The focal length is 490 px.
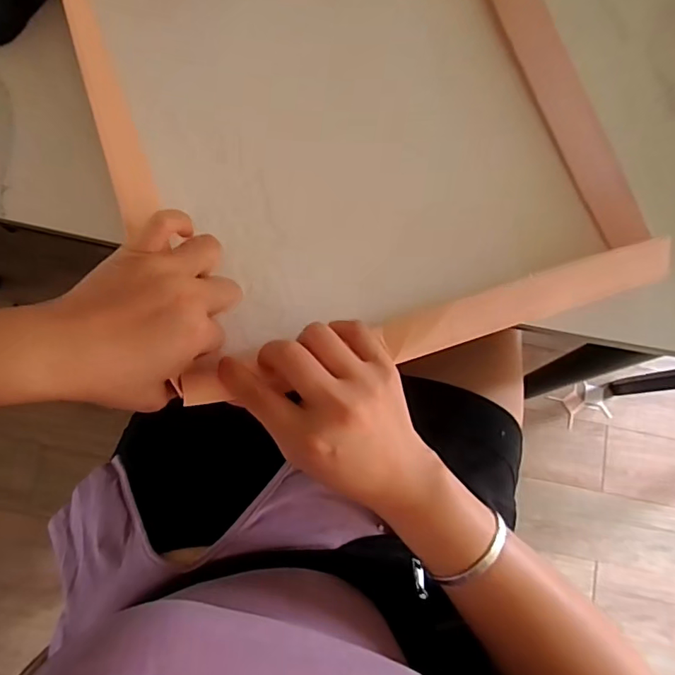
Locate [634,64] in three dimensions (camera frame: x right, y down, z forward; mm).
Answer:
(226, -217, 435)

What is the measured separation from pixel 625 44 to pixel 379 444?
0.386 meters

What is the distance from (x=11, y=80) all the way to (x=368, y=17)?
0.270 meters

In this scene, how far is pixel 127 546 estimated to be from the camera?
40.6 centimetres

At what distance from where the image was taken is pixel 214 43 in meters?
0.352

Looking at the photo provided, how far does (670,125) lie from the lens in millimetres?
429

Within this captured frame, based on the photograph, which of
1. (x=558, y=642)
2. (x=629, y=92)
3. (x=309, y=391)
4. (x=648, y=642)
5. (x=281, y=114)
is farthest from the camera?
(x=648, y=642)

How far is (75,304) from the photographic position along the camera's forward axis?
243mm

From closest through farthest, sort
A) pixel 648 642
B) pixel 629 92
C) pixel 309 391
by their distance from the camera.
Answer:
pixel 309 391 → pixel 629 92 → pixel 648 642

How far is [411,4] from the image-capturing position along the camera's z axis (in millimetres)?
378

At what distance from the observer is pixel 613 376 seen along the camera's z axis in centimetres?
115.2

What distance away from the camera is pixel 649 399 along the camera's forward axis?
3.796ft

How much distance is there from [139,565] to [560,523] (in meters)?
0.974

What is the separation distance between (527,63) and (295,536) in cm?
40.8

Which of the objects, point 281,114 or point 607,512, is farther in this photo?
point 607,512

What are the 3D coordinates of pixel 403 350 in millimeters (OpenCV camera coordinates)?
(37, 8, 325)

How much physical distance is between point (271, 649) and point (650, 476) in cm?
110.4

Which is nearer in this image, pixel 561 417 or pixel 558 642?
pixel 558 642

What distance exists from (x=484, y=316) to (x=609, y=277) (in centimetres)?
8.6

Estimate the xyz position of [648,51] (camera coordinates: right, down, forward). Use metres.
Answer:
(0.236, -0.226, 0.435)

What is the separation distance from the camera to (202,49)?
1.148 ft

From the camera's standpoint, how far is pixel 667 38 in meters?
0.436
